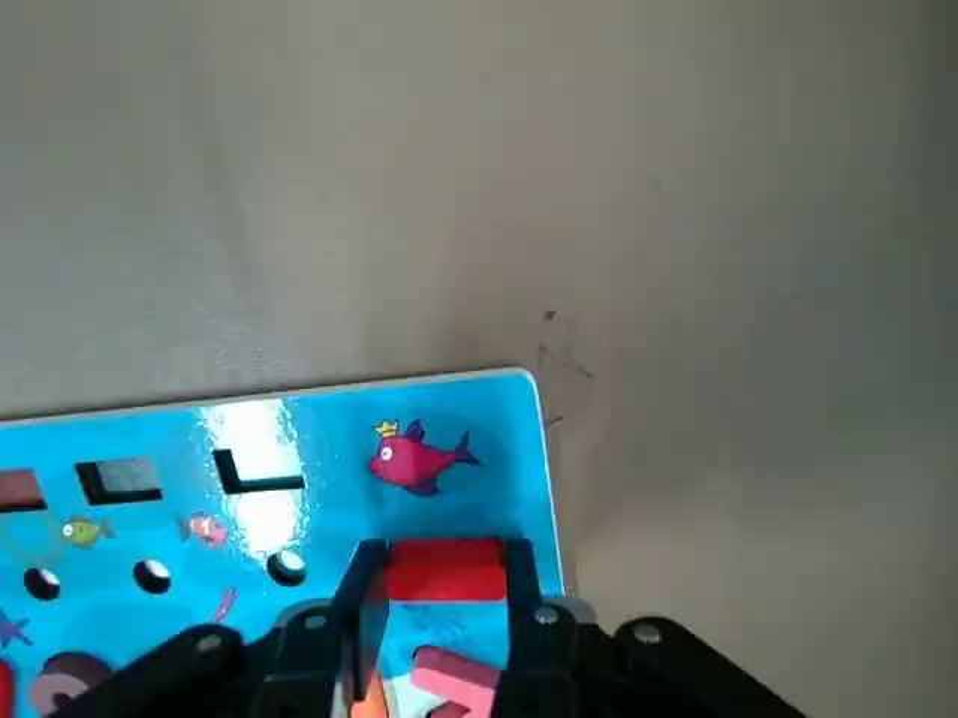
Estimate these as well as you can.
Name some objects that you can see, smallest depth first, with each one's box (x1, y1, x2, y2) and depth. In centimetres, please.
- red block: [386, 538, 506, 603]; 14.8 cm
- pink block: [412, 646, 500, 718]; 16.9 cm
- blue shape sorter board: [0, 369, 563, 718]; 17.6 cm

